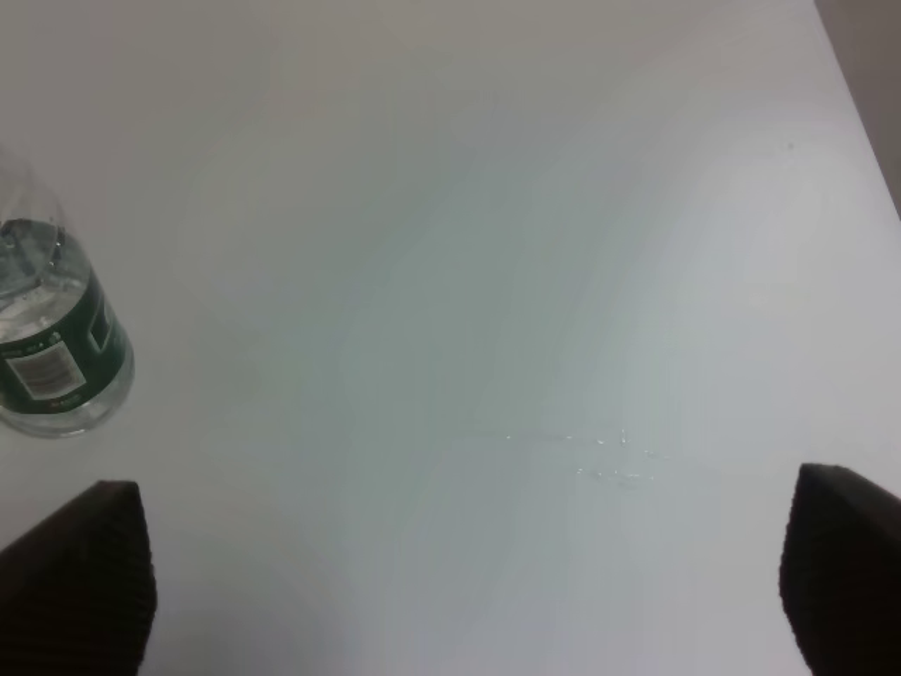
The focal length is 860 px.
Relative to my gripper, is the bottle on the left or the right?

Left

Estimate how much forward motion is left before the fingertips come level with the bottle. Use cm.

Around 20.6 cm

